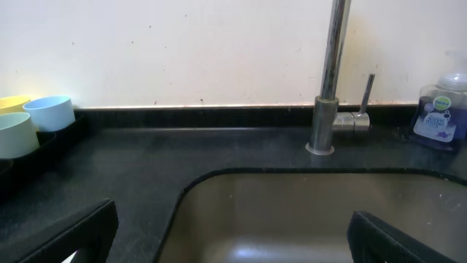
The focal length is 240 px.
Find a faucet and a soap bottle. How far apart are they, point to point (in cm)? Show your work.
Faucet: pixel (330, 120), depth ≈ 38.3 cm
Soap bottle: pixel (438, 127), depth ≈ 39.9 cm
Offset across the image ≈ 19.1 cm
Depth offset = 39.9 - 38.3 = 1.6 cm
Total distance = √(offset across the image² + depth offset²) = √(19.1² + 1.6²) = 19.2 cm
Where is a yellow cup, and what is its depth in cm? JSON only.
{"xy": [12, 103], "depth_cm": 47.9}
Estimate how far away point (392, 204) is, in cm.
34.7
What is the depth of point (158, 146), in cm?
46.2
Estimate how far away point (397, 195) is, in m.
0.354
